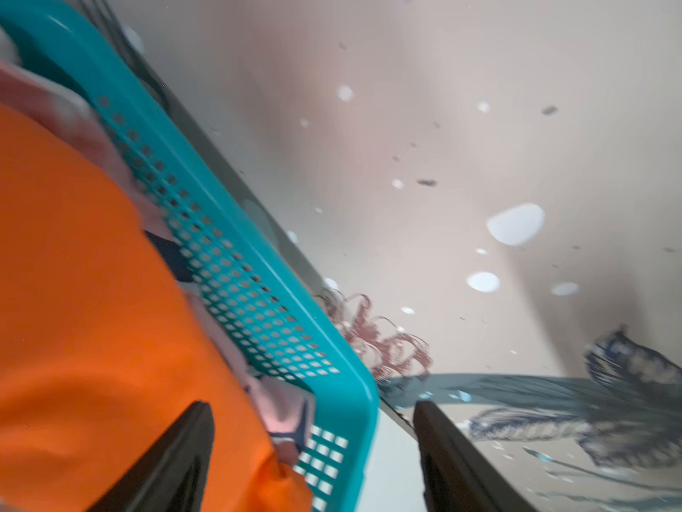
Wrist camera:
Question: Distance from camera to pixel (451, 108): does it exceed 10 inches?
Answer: No.

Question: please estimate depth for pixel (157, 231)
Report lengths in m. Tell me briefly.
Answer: Looking through the camera, pixel (157, 231) is about 0.186 meters away.

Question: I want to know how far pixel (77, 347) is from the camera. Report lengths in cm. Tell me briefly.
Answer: Pixel (77, 347) appears at a camera distance of 11.3 centimeters.

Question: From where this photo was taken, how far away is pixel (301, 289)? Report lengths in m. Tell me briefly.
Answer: The depth of pixel (301, 289) is 0.217 meters.

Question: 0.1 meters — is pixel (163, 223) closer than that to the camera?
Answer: No.

